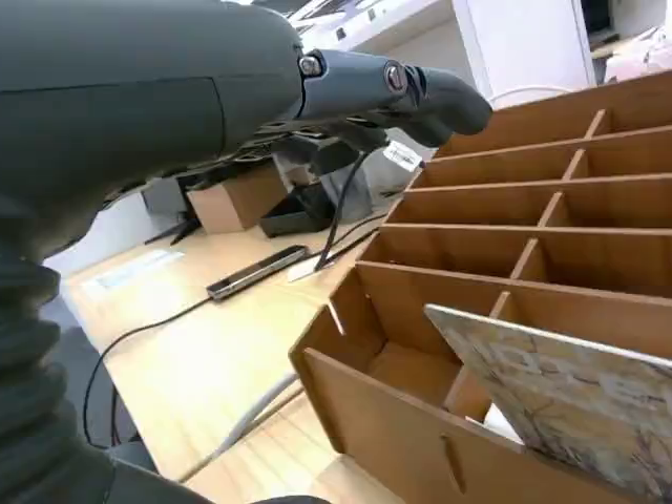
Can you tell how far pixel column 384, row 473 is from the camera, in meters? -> From the viewpoint of this photo, pixel column 384, row 473 is 0.208 m away.
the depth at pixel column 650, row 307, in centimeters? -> Relative to the camera, pixel column 650, row 307 sits at a depth of 12.5 cm.
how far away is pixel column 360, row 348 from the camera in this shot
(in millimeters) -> The range from the camera to pixel column 360, row 348 is 256 mm.
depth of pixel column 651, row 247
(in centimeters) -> Pixel column 651, row 247 lies at roughly 14.6 cm from the camera.
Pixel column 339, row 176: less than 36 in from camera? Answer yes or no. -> yes
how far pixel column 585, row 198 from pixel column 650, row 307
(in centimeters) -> distance from pixel column 585, row 198 to pixel column 650, row 307 is roughly 7.0 cm
